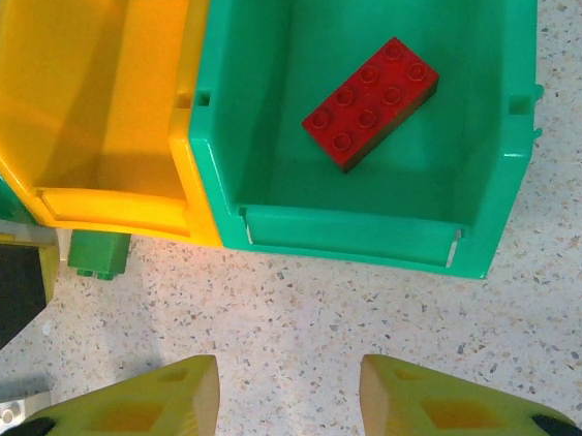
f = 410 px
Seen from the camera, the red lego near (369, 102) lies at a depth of 8 in.
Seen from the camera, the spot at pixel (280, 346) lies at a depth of 9 in.
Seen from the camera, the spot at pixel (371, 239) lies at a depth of 7 in.
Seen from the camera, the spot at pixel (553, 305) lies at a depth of 7 in.
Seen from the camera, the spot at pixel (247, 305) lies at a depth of 9 in.
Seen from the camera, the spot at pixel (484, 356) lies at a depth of 8 in.
